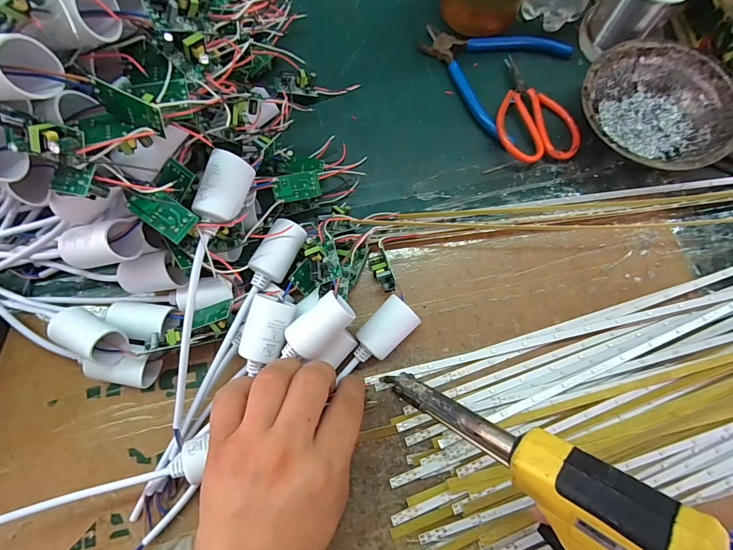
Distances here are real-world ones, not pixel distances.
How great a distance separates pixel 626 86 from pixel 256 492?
1.487 feet

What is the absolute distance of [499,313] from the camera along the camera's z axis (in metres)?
0.301

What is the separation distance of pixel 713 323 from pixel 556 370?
128mm

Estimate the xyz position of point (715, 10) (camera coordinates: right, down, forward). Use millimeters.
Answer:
(315, -239, 335)

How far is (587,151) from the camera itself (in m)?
0.343

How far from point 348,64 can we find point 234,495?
376 mm

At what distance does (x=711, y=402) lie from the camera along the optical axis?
0.866ft

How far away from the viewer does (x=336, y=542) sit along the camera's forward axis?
258 mm

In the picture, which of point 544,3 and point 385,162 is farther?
point 544,3

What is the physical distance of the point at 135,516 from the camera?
0.842 ft

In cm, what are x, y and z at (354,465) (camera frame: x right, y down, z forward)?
(-0.9, 13.9, 27.1)

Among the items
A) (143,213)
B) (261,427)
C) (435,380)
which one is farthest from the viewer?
(435,380)

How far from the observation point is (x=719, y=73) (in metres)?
0.317

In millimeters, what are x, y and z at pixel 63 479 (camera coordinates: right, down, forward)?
(-216, 146, 265)

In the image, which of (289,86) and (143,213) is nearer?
(143,213)

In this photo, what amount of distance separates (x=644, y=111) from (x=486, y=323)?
259mm

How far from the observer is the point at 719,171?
0.338 meters

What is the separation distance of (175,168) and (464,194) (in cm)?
23.1

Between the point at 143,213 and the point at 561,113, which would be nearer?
the point at 143,213

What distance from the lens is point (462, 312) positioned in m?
0.300

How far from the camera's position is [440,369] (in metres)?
0.288

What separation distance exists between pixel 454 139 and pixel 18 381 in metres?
0.414

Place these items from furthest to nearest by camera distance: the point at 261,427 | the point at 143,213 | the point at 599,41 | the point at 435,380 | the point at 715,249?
the point at 599,41 > the point at 715,249 > the point at 435,380 > the point at 143,213 > the point at 261,427
